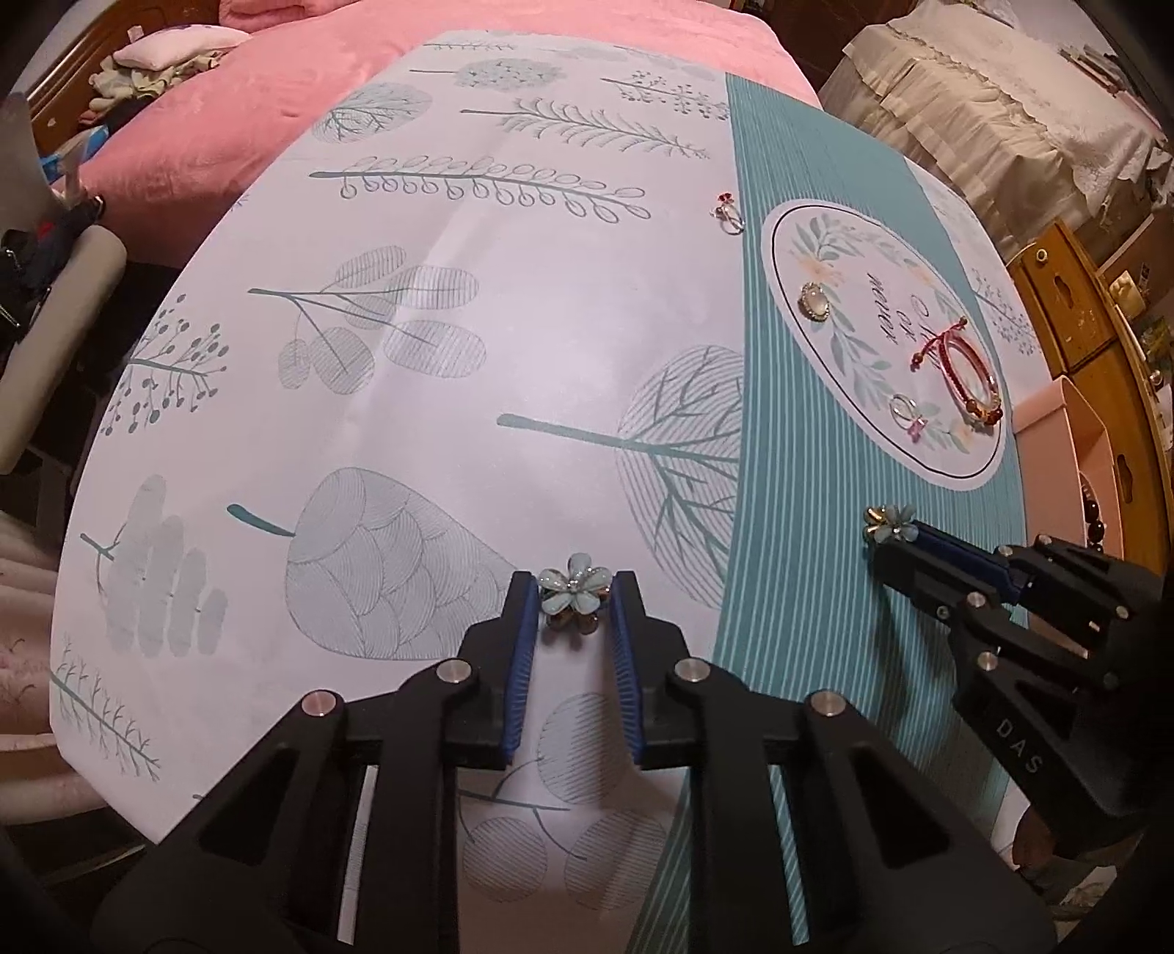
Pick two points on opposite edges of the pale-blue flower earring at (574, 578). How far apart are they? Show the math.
True size ≈ 2.2 cm
Edges: (564, 625), (581, 553)
Size in the image = sqrt((581 - 564)^2 + (625 - 553)^2) = 74 px
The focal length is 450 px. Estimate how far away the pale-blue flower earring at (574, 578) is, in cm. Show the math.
Distance = focal length * true size / size in the image = 450 * 2.2 / 74 = 13.4 cm
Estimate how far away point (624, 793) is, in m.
0.11
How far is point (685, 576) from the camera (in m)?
0.14
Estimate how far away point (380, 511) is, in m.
0.13
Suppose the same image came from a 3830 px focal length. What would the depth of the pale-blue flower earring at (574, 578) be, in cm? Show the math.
Distance = focal length * true size / size in the image = 3830 * 2.2 / 74 = 113.9 cm
